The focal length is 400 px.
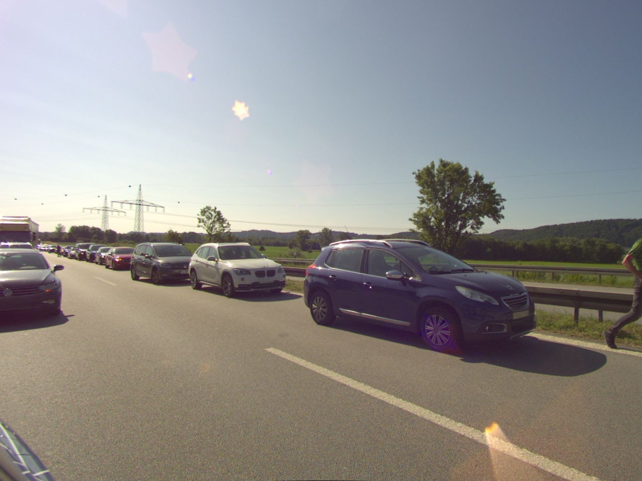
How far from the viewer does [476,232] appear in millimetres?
28473

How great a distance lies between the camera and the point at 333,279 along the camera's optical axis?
7.04 metres

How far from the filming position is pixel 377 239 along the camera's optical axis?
677 centimetres

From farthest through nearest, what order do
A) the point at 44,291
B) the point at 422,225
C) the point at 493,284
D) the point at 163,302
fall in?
the point at 422,225, the point at 163,302, the point at 44,291, the point at 493,284

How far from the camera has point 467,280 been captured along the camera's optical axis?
5333 millimetres

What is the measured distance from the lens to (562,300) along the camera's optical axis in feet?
21.9

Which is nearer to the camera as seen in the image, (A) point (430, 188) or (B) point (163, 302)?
(B) point (163, 302)

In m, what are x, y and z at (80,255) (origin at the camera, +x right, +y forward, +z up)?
(-25.31, 42.43, -1.58)

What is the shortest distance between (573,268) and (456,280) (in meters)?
16.5

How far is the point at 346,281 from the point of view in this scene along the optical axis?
6.78m

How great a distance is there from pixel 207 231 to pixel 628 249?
68.7m

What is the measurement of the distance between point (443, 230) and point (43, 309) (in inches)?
1007

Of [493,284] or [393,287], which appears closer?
[493,284]

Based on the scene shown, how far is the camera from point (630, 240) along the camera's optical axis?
17.3 feet

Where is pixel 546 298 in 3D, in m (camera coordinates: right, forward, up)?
(3.91, 6.88, -0.97)

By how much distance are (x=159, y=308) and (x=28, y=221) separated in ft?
109

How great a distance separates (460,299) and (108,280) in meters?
17.2

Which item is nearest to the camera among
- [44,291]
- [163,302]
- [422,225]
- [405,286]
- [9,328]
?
[405,286]

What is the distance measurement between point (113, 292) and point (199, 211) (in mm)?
58310

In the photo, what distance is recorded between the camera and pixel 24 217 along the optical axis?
115 ft

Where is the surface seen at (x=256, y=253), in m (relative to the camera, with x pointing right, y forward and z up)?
(-2.11, 13.22, -0.40)

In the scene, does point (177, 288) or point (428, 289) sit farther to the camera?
point (177, 288)

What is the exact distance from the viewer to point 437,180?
28.9 metres
